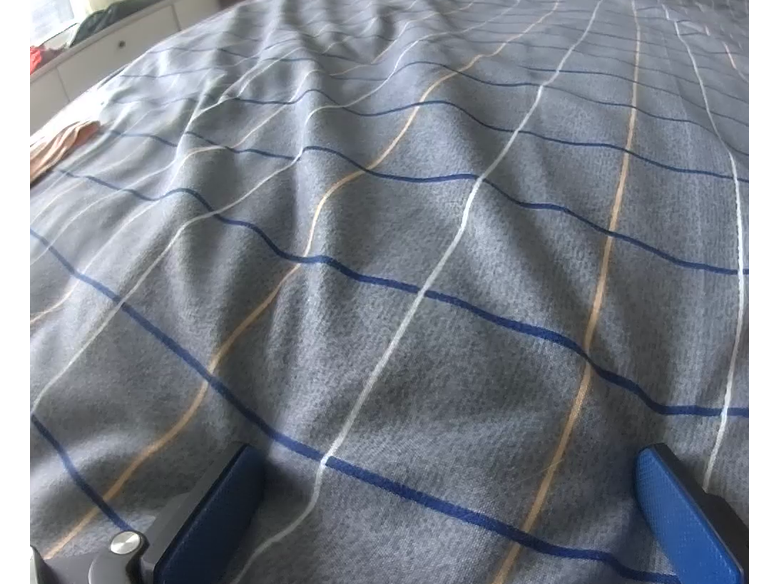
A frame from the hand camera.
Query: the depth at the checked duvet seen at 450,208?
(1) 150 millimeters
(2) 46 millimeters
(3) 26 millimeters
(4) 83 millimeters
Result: (1)
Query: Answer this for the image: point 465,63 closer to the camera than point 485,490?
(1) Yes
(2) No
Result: (2)
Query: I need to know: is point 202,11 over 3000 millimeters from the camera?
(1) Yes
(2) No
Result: (2)
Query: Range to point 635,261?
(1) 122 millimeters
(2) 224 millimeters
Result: (1)
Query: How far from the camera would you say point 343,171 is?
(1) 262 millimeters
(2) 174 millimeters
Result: (2)
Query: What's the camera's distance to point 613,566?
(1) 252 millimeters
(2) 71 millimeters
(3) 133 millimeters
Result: (2)
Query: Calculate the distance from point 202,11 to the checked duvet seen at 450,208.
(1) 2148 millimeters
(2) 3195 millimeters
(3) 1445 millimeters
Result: (1)
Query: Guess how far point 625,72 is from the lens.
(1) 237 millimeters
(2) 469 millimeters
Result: (1)
